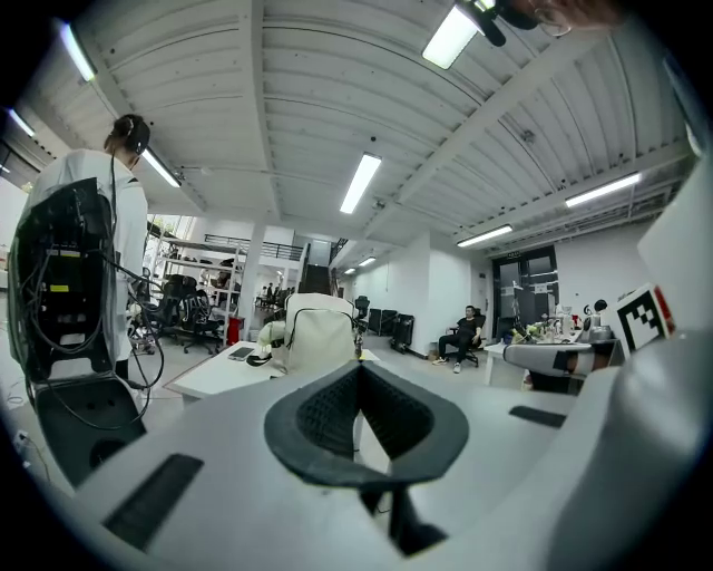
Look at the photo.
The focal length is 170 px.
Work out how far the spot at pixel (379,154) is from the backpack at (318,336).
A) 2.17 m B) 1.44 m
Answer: A
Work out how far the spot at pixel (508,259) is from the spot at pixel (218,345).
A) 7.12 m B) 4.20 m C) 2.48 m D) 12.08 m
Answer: A
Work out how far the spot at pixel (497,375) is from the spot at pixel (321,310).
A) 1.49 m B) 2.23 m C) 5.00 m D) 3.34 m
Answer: D
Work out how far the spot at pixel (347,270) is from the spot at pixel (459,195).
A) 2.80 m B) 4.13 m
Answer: B
